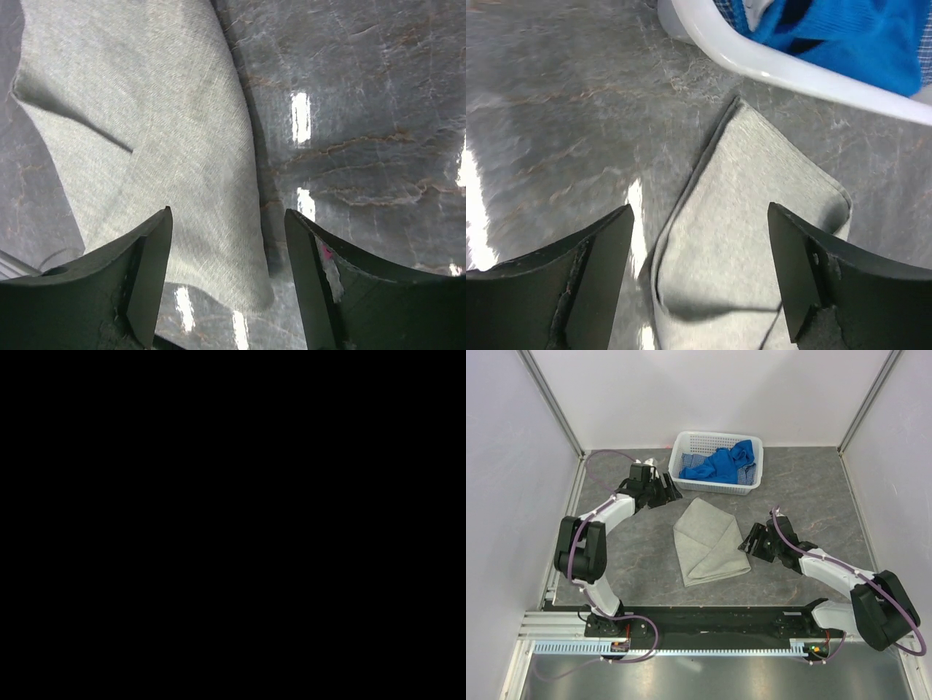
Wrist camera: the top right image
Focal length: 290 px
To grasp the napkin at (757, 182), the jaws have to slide right.
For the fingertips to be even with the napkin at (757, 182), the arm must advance 8.6cm.
